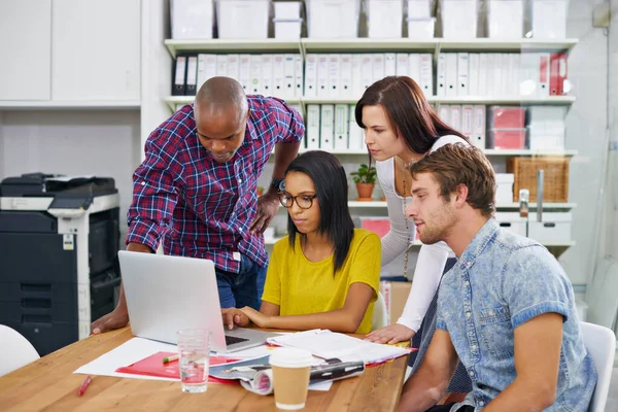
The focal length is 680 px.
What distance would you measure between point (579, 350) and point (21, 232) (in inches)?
118

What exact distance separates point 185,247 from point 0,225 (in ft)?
6.01

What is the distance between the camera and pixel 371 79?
385cm

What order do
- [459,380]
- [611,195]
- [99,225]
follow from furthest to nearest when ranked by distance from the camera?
[99,225], [611,195], [459,380]

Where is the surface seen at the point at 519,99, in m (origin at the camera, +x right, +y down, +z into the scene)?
(1.16, -0.58, 3.72)

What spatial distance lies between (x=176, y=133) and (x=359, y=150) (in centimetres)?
193

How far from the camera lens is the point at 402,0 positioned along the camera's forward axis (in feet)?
12.8

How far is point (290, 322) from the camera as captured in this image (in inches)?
65.4

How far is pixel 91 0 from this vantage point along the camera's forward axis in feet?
12.5

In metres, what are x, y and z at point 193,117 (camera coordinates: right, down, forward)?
(-0.35, -0.27, 2.04)

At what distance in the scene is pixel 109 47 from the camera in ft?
12.5

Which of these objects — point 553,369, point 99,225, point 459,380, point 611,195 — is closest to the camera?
point 553,369

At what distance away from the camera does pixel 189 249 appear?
2133mm

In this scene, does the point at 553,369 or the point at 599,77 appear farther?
the point at 599,77

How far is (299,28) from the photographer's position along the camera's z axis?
3826 mm

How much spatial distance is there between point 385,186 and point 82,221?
1.98 meters

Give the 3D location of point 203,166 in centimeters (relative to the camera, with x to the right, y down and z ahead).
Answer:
(-32, -12, 203)

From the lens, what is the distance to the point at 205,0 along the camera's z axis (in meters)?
3.86

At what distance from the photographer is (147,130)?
376cm

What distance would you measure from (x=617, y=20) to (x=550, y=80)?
0.47m

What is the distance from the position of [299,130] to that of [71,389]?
1.46 meters

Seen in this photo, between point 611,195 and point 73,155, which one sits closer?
point 611,195
